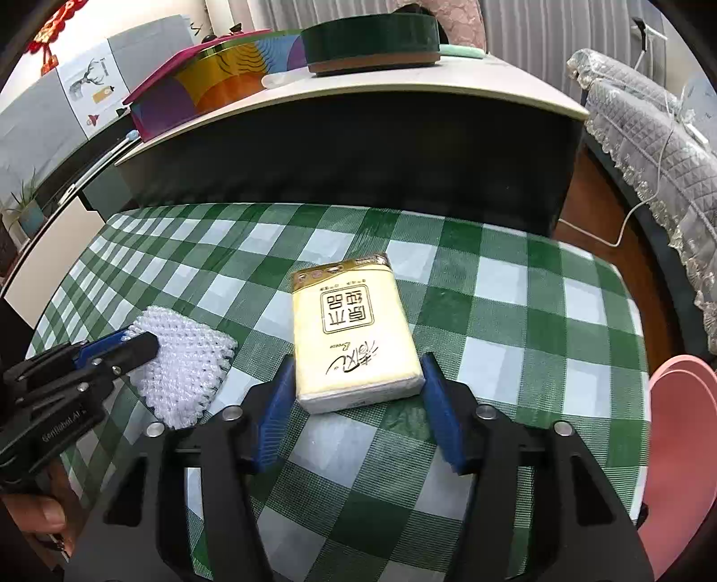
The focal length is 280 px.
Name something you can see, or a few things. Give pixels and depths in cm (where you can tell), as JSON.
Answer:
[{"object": "yellow tissue pack", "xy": [354, 340], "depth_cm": 11.3}, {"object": "pink bin", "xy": [681, 448]}]

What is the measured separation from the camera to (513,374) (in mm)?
115

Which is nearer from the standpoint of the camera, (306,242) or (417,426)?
(417,426)

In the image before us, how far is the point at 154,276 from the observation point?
0.696ft

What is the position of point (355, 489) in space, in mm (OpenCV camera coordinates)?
(-1, 83, 95)

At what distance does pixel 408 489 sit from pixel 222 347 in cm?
12.4

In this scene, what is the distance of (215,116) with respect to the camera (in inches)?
7.08

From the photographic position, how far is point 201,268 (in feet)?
0.663

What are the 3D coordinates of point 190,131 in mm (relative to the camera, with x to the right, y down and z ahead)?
(-164, -160, 198)

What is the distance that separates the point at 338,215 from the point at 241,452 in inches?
6.99

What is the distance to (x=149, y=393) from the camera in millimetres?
126

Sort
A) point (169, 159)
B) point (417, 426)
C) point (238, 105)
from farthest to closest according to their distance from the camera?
1. point (169, 159)
2. point (238, 105)
3. point (417, 426)

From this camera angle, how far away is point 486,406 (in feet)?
0.254

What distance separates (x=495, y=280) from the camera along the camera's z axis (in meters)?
0.149

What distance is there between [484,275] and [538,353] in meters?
0.057

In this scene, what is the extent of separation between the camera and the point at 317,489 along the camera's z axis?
97mm

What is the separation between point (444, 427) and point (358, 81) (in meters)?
0.202

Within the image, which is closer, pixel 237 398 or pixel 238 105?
pixel 237 398
